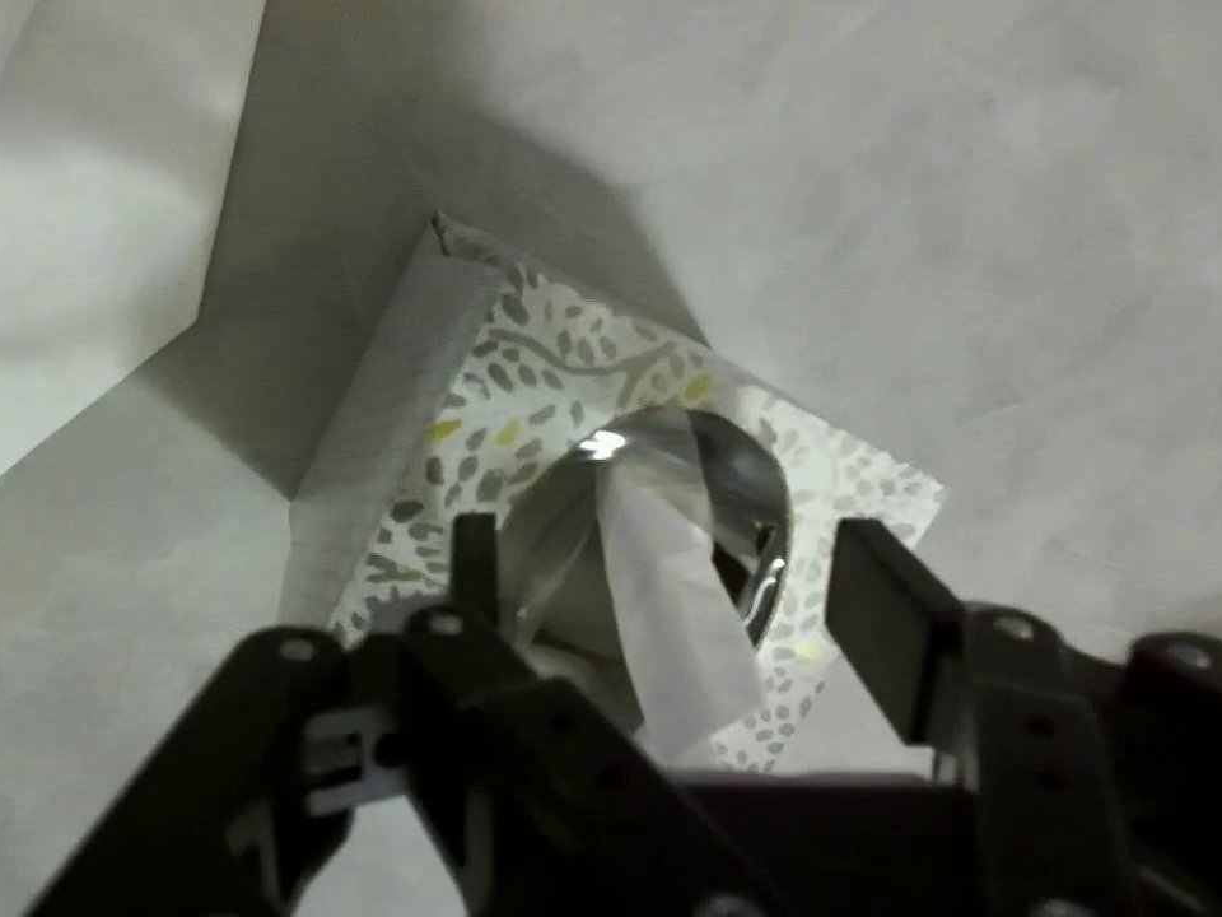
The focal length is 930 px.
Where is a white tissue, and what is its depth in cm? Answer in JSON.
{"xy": [688, 651], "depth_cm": 15.4}
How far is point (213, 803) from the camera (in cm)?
8.8
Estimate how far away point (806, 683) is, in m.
0.214
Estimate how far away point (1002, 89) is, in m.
0.309
